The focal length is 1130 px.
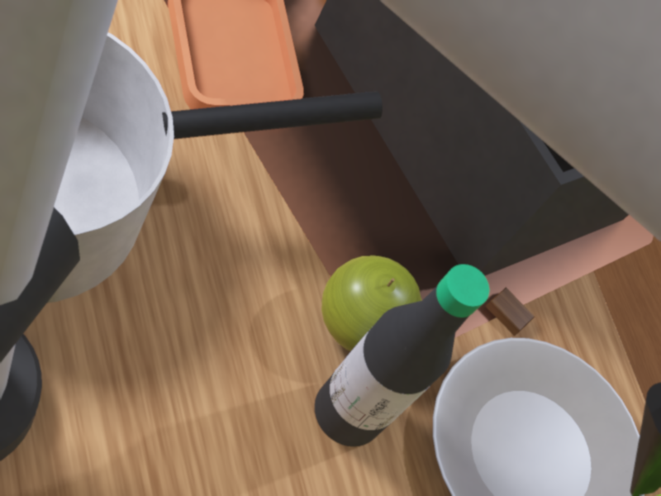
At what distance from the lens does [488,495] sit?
916 mm

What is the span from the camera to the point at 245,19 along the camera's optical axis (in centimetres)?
107.9

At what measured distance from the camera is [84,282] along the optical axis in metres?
0.874

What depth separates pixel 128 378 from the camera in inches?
34.29

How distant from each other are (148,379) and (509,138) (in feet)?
1.136

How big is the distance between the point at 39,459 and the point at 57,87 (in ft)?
1.439

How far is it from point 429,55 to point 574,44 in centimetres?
69.1

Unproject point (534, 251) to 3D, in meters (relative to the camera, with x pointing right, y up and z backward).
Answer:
(0.188, -0.003, -1.042)

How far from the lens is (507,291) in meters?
1.013

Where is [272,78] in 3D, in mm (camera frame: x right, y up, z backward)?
(-54, 159, -1055)

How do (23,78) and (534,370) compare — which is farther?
(534,370)

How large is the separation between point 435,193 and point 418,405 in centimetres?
19.9

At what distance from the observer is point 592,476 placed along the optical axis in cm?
95.8

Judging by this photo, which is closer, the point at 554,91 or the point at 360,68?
the point at 554,91

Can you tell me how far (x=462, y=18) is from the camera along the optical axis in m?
0.298

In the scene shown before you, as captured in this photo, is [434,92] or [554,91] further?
[434,92]

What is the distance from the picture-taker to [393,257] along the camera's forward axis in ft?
3.299
